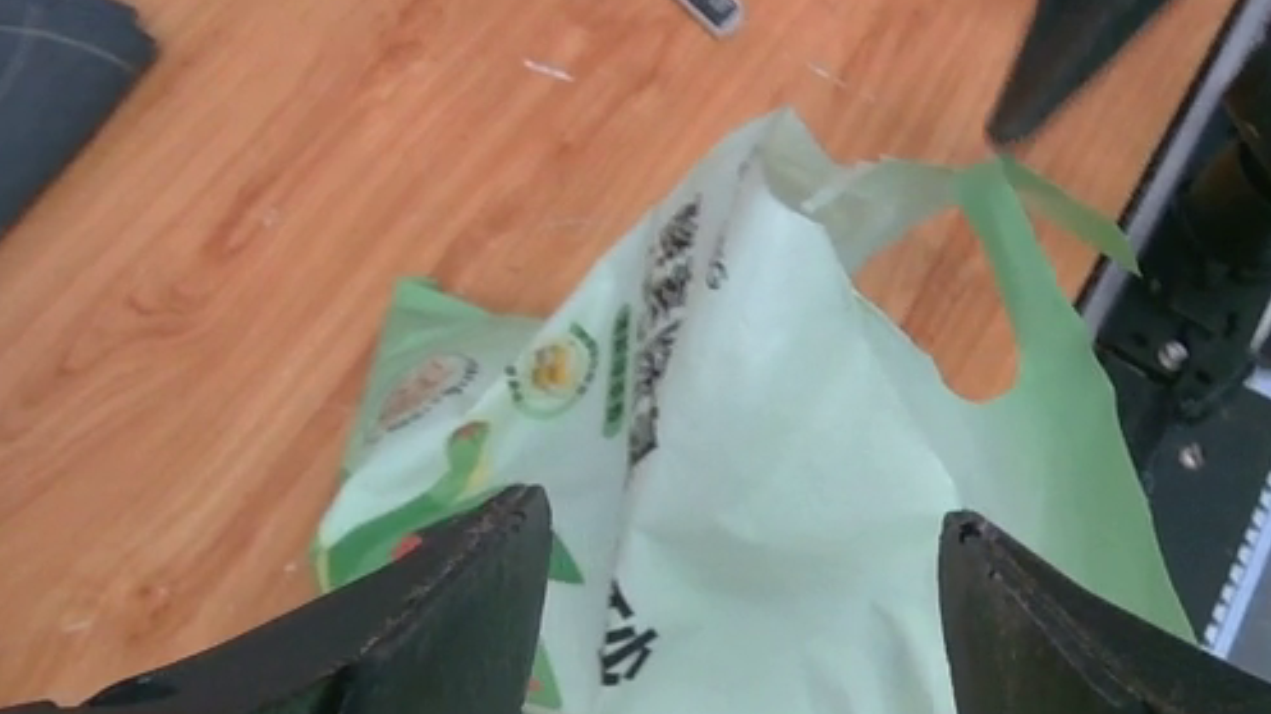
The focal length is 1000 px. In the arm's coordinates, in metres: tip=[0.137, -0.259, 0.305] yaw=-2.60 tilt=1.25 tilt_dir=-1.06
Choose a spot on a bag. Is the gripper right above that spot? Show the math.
Bag: pixel (748, 451)
Where the gripper would land: (695, 644)
Error right in the picture ≈ 0.010 m
Error up in the picture ≈ 0.046 m
Picture right, in the arm's axes = (cos(yaw), sin(yaw)) = (cos(-2.60), sin(-2.60)) = (-0.857, -0.516)
Picture up, in the arm's axes = (-sin(yaw), cos(yaw)) = (0.516, -0.857)
Move = error right × picture right + error up × picture up = 0.010 × (-0.857, -0.516) + 0.046 × (0.516, -0.857) = (0.015, -0.045) m
Goal = tip + move = (0.137, -0.259) + (0.015, -0.045) = (0.152, -0.304) m
Distance to move = √(0.015² + (-0.045)²) = 0.047 m
Lined up (within 0.02 m)? 0.047 ≥ 0.02, so no
